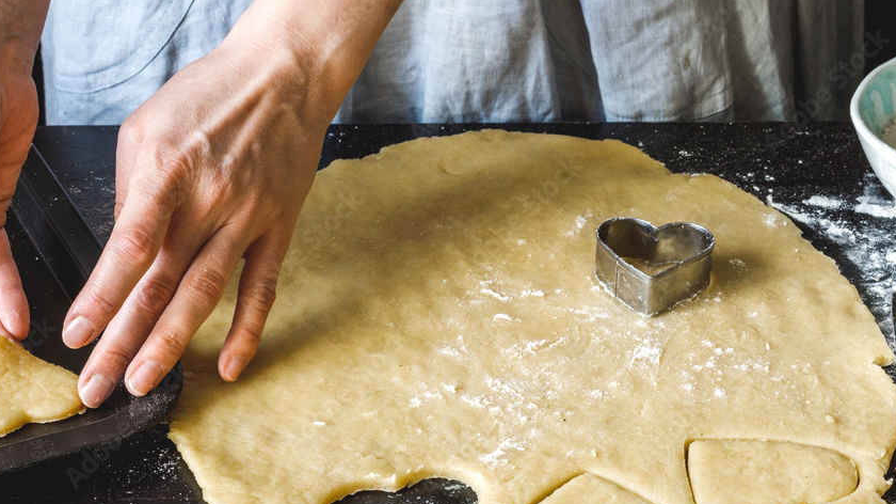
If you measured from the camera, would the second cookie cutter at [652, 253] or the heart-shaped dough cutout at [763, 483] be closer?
The heart-shaped dough cutout is in front.

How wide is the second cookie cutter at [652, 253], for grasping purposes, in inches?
The second cookie cutter at [652, 253]: about 2.0 inches.

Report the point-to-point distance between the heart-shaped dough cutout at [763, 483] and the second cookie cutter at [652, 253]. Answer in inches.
That's roughly 6.1 inches.

